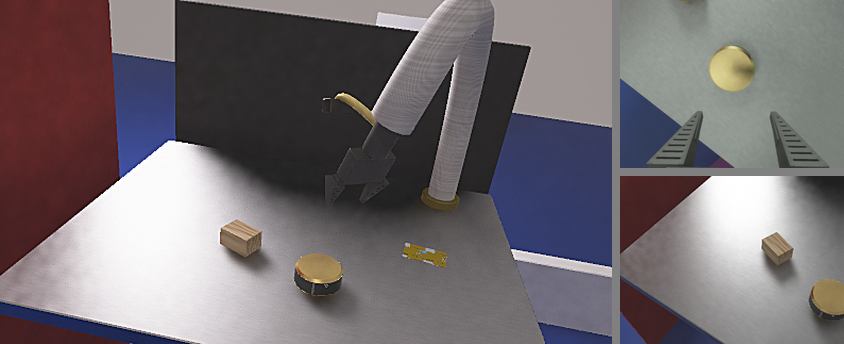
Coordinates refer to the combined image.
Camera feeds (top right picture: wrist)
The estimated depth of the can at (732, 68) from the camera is 26.3 cm.
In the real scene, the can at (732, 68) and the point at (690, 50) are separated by 10.0 cm, point to point.
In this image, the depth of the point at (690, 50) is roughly 29.9 cm.
